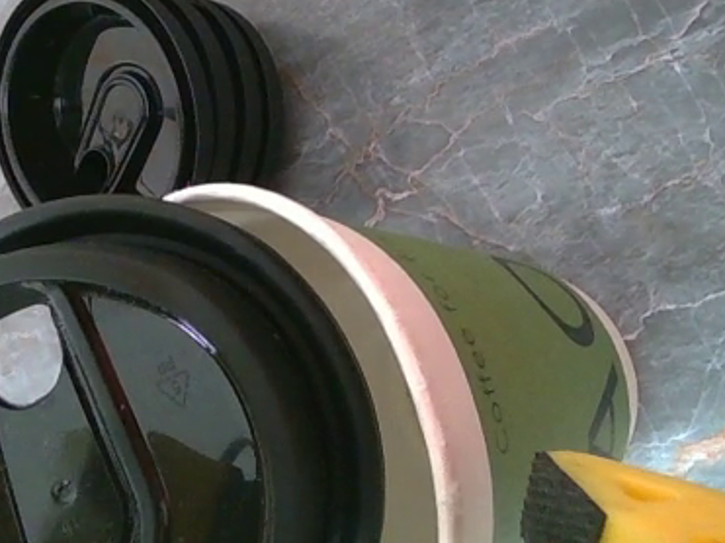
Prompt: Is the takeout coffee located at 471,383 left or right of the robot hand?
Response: right

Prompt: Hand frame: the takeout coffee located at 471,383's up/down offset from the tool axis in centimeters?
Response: up by 0.5 centimetres

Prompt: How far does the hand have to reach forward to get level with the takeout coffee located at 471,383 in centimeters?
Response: 1.4 centimetres

